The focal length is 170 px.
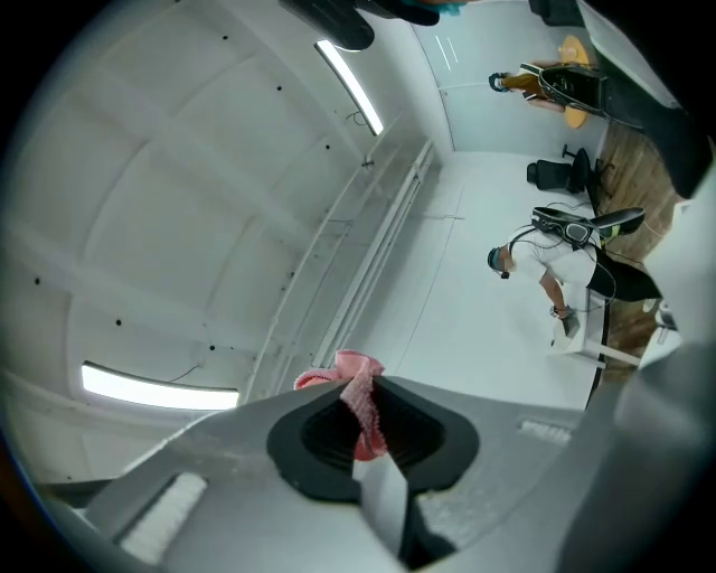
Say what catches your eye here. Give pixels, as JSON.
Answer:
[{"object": "cloth", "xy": [358, 397]}]

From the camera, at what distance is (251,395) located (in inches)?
74.72

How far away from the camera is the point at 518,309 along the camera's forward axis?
1.394 meters

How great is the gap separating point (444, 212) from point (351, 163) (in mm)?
1686

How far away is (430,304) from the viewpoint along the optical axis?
74.03 inches

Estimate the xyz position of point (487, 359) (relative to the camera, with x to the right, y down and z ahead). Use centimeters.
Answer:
(123.9, 70.3, 138.7)

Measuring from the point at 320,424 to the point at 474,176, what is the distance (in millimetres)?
3410

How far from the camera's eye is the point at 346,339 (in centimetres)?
183.2

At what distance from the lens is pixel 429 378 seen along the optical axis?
1587 millimetres

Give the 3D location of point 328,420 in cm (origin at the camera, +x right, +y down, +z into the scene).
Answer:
(-1.8, 7.0, 7.6)

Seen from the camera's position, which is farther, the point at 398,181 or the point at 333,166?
the point at 398,181

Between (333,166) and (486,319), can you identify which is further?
(333,166)

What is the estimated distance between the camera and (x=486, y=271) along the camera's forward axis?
169.0cm

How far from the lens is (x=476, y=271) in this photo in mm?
1749

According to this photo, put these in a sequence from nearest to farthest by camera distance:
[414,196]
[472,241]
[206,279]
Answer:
[206,279] → [472,241] → [414,196]

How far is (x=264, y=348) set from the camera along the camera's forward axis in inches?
53.47

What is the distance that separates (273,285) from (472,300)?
2421 millimetres

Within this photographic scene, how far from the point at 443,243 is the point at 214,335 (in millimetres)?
3041
